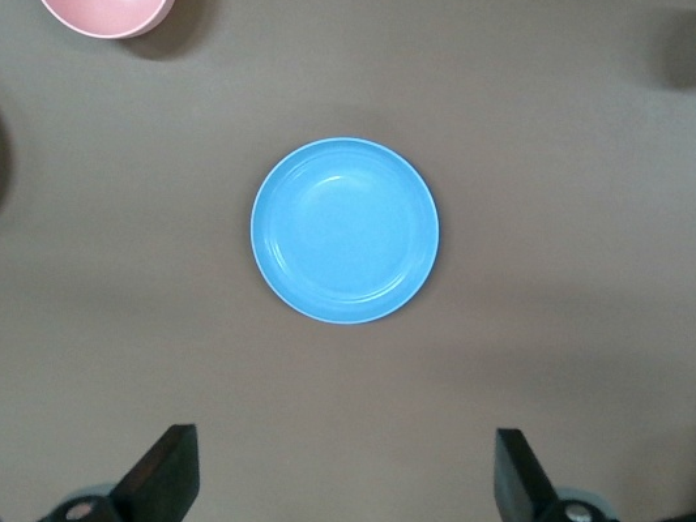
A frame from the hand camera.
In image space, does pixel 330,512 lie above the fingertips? No.
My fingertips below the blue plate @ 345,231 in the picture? Yes.
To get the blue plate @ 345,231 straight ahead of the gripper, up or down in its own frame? Up.
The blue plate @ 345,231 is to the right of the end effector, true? no
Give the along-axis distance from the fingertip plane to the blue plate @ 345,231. 39.6 centimeters.
